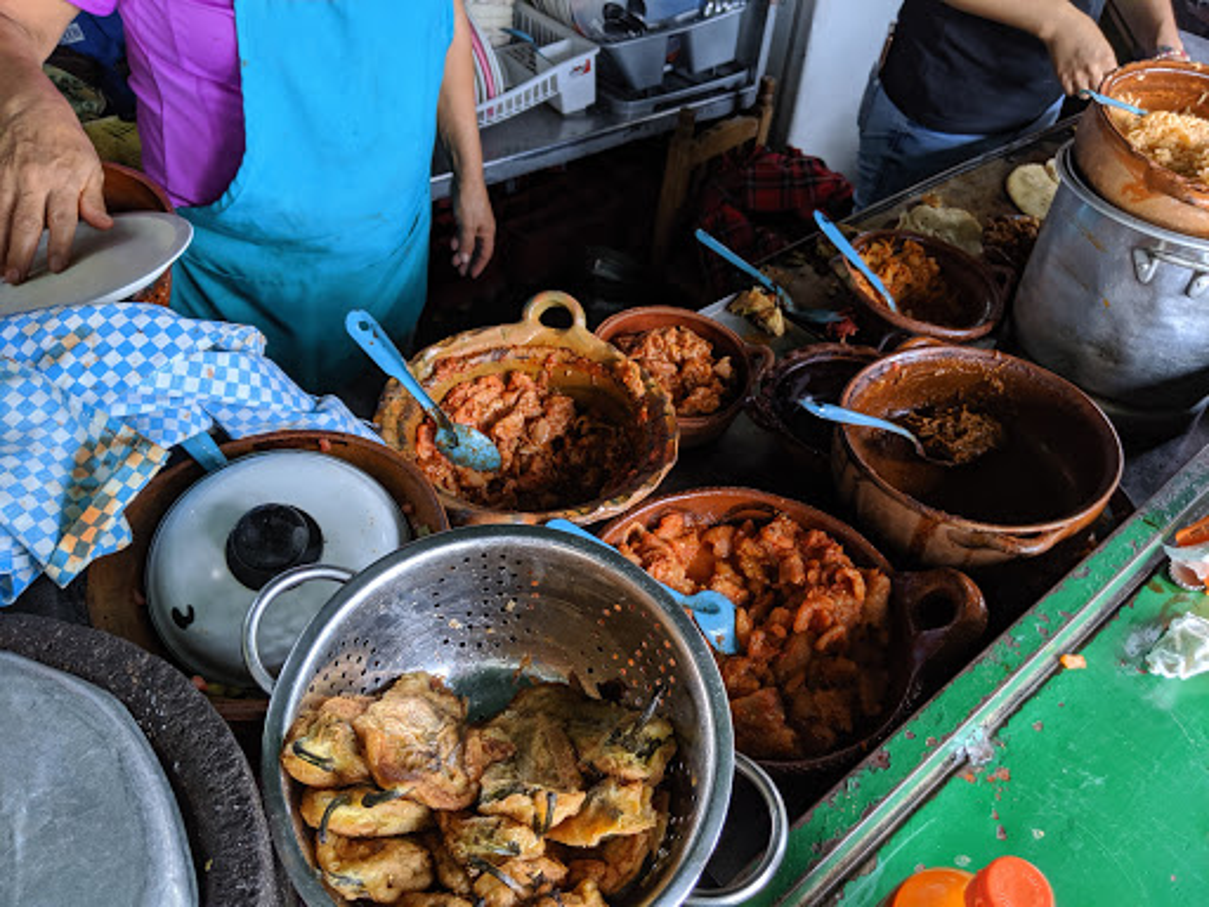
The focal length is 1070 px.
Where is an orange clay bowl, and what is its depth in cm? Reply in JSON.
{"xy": [912, 605], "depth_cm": 95.6}
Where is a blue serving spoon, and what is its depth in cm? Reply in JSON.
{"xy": [697, 603], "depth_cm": 95.1}
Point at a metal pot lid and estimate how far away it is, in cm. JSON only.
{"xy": [260, 549], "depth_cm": 81.2}
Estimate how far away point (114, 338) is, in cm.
86.4
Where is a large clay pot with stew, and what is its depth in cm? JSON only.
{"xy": [995, 483], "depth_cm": 112.3}
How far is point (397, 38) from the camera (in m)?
1.26
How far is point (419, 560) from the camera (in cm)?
75.1
